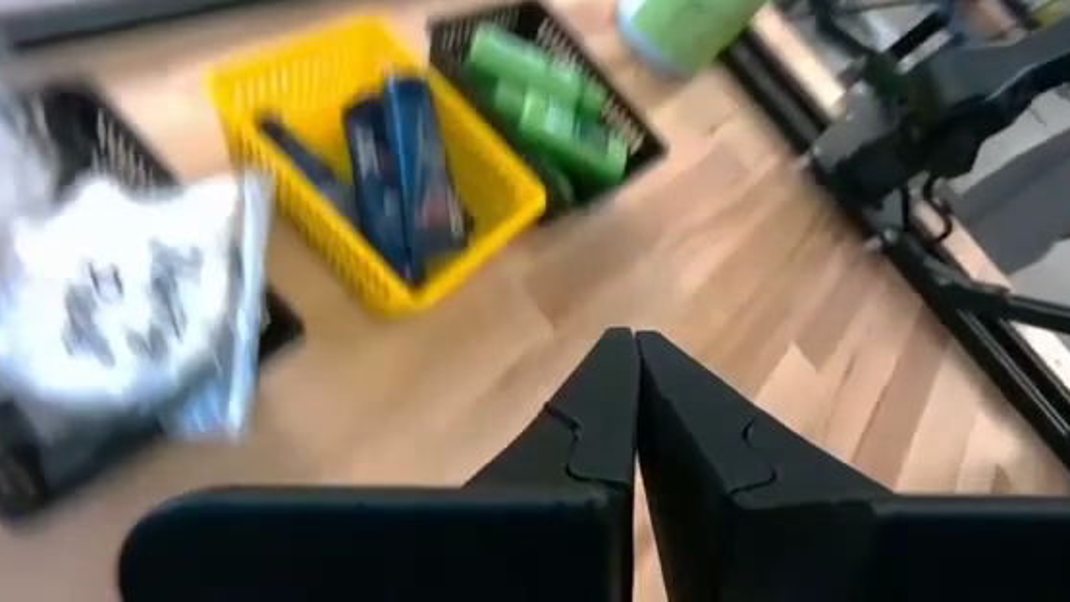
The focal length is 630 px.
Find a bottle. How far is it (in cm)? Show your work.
Location: (511, 60)
Endpoints: (471, 44), (606, 96)
Span in the image = √((606 - 471)² + (96 - 44)²) = 145 px
Real span ≈ 9.9 cm
Depth = focal length · real span / span in the image = 630 · 9.9 / 145 = 43.0 cm
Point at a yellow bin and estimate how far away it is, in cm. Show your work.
Location: (309, 74)
Endpoints: (274, 46), (475, 269)
Span in the image = √((475 - 274)² + (269 - 46)²) = 300 px
Real span ≈ 15.3 cm
Depth = focal length · real span / span in the image = 630 · 15.3 / 300 = 32.1 cm
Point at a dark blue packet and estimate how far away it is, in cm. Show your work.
Location: (434, 215)
Endpoints: (407, 78), (442, 252)
Span in the image = √((442 - 407)² + (252 - 78)²) = 177 px
Real span ≈ 10.1 cm
Depth = focal length · real span / span in the image = 630 · 10.1 / 177 = 35.9 cm
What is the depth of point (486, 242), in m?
0.35
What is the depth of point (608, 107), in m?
0.46
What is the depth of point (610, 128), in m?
0.44
